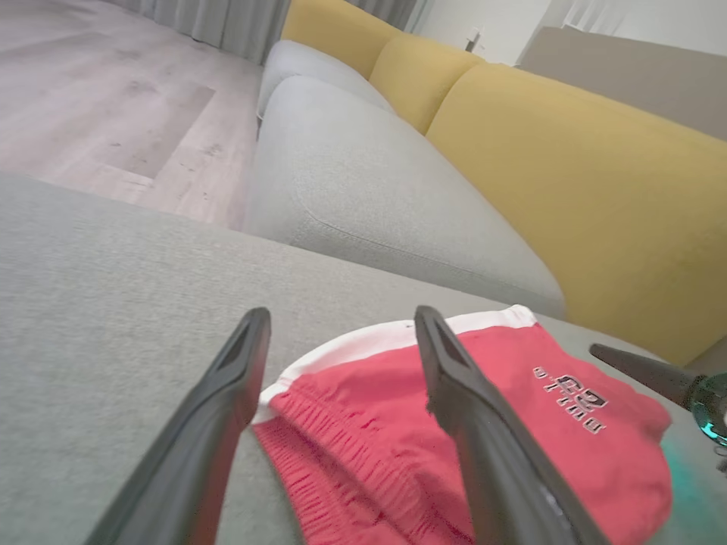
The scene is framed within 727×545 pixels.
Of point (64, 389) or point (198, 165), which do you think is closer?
point (64, 389)

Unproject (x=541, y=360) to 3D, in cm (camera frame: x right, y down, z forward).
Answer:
(15.2, 7.6, 32.1)

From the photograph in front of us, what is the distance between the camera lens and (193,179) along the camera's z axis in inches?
44.70

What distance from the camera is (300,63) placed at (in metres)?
1.639

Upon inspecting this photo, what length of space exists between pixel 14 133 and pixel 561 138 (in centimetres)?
141.1

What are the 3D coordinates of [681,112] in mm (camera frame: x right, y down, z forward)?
(787, -398, 947)

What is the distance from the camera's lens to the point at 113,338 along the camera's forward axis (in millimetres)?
175

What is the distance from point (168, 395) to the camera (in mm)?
164

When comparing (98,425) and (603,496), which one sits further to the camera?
(603,496)

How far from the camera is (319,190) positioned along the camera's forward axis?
0.563 metres

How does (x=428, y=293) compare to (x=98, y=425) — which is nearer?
(x=98, y=425)

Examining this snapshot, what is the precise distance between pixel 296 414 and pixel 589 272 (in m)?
0.740

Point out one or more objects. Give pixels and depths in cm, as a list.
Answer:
- shorts [400, 424]: 18.2 cm

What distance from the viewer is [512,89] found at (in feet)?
3.764

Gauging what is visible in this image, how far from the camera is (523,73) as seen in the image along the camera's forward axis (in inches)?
47.53

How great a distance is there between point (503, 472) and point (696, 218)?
76.4 cm

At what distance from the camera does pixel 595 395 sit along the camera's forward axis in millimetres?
292

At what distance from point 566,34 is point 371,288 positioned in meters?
1.592
